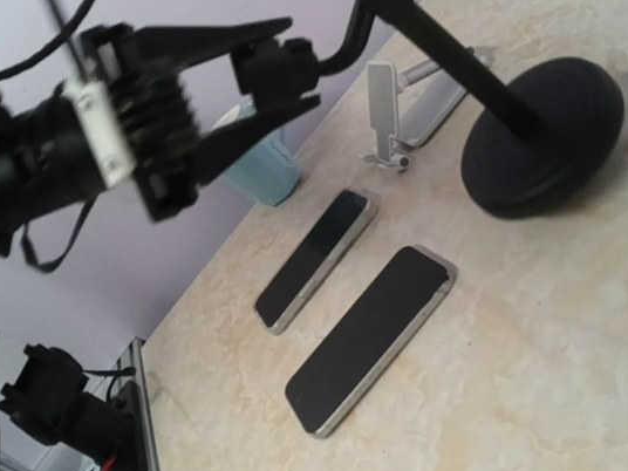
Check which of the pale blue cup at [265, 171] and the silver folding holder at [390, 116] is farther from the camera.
It would be the pale blue cup.

